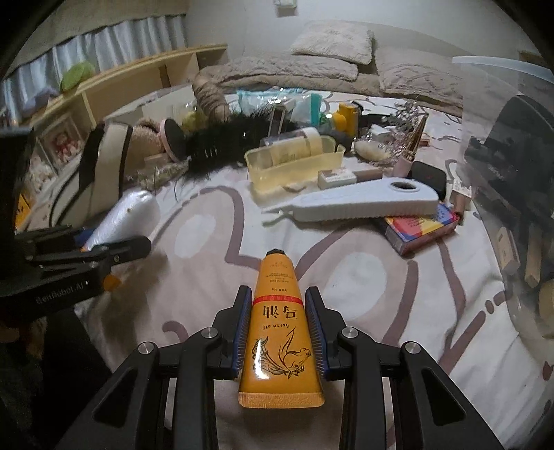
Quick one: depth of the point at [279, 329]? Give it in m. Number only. 0.091
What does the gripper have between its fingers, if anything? An amber-coloured object with a dark tip
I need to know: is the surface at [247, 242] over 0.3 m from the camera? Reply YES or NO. NO
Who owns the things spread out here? The photo can't tell me who owns them.
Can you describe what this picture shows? Black gripper fingers reach over a patterned fabric surface cluttered with assorted items, with cushions in the background.
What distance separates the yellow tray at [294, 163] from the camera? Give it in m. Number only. 0.231
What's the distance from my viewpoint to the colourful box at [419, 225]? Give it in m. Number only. 0.167
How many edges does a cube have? Twelve edges
